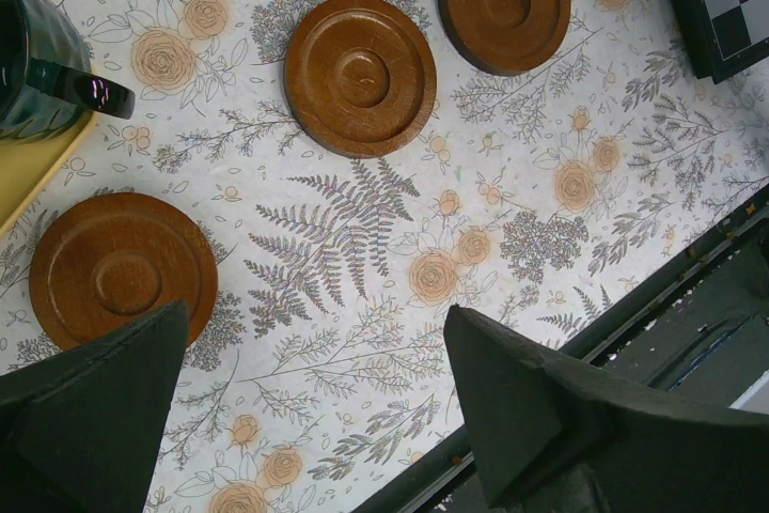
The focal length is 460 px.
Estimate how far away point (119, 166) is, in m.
0.287
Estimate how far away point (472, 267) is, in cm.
35.4
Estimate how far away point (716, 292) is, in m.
0.419
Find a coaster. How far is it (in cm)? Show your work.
Position in the image: (360, 82)
Endpoints: (284, 79), (436, 79)
Apparent span = 436 − 284 = 152 px
True span ≈ 11.0 cm
Depth = focal length × true span ÷ apparent span = 460 × 11.0 ÷ 152 = 33.3 cm
